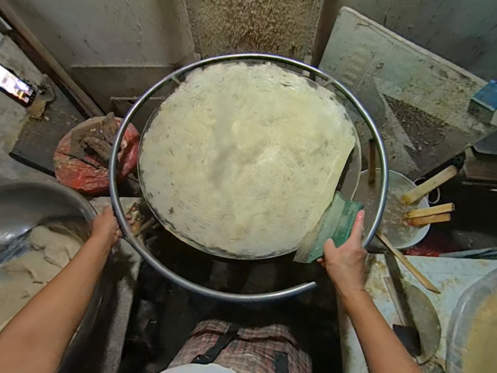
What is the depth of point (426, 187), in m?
0.706
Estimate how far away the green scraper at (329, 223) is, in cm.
46.7
